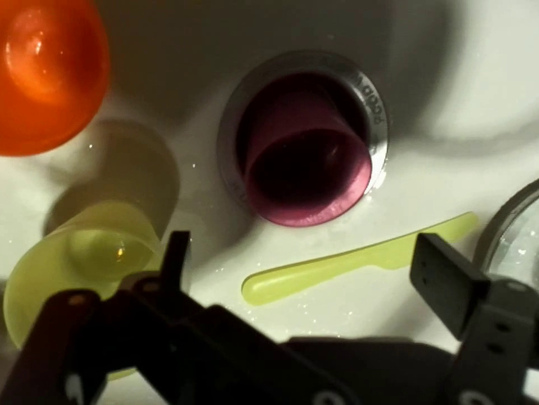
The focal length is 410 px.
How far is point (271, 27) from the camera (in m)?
0.24
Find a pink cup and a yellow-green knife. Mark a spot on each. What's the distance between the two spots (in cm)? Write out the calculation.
Pink cup: pixel (307, 163), depth: about 28.1 cm
Yellow-green knife: pixel (273, 284), depth: about 28.6 cm
Offset in the image plane: about 8.7 cm
Depth offset = 28.6 - 28.1 = 0.5 cm
Total distance = sqrt(offset in the image plane^2 + depth offset^2) = sqrt(8.7^2 + 0.5^2) = 8.7 cm
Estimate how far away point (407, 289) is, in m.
0.30
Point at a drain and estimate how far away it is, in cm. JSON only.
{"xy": [320, 66], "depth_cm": 25.2}
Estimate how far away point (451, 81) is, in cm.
26.4
